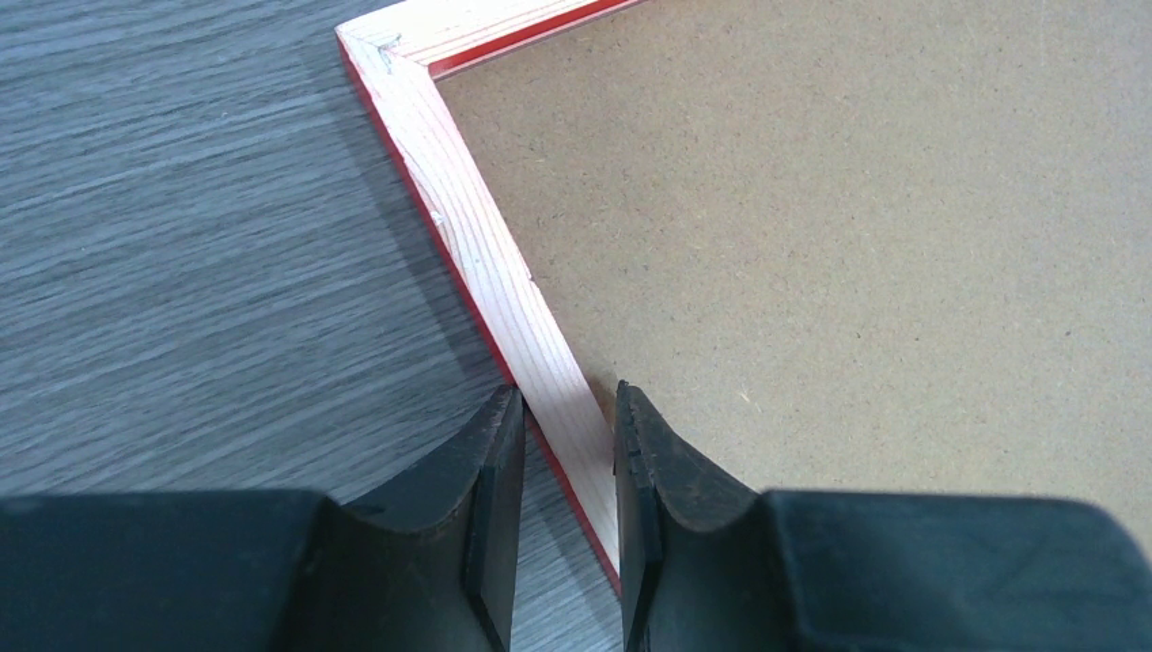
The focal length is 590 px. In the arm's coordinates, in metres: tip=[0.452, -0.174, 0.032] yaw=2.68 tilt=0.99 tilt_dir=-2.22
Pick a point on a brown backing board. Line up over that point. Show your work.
Brown backing board: pixel (822, 189)
Going straight down, the gripper lands at: (565, 400)
Error right in the picture ≈ 0.079 m
Error up in the picture ≈ 0.062 m
Picture right, in the arm's axes = (cos(yaw), sin(yaw)) = (cos(2.68), sin(2.68)) = (-0.895, 0.445)
Picture up, in the arm's axes = (-sin(yaw), cos(yaw)) = (-0.445, -0.895)
Move = error right × picture right + error up × picture up = 0.079 × (-0.895, 0.445) + 0.062 × (-0.445, -0.895) = (-0.098, -0.020) m
New position = tip + move = (0.452, -0.174) + (-0.098, -0.020) = (0.354, -0.194) m
Length of the move = √((-0.098)² + (-0.020)²) = 0.100 m
Lined up to begin with (within 0.02 m)? 0.100 ≥ 0.02, so no
